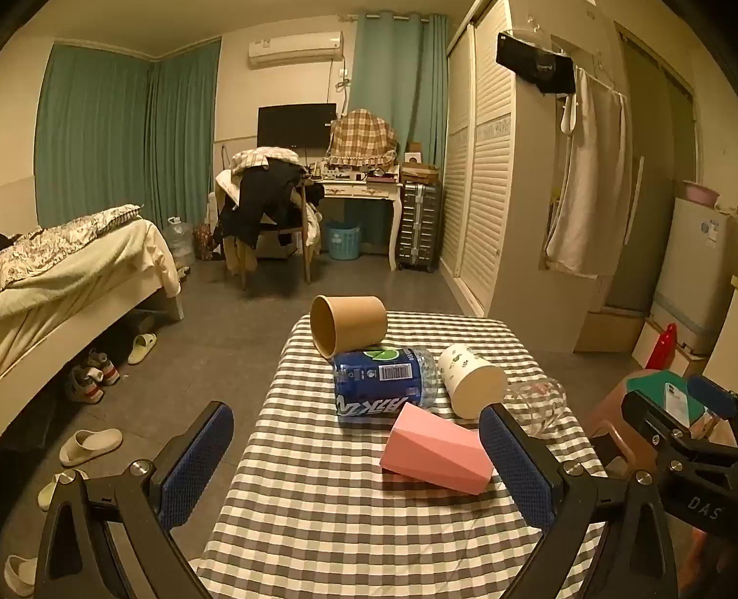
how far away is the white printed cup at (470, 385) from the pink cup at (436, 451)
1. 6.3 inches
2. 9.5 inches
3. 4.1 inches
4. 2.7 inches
3
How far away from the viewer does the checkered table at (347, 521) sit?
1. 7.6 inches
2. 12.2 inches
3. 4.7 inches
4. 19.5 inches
1
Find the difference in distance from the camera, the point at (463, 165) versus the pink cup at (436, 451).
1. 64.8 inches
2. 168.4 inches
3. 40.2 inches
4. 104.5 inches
1
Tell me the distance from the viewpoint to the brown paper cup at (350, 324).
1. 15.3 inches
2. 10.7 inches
1
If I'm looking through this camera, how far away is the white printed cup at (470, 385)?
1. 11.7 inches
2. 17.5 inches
1
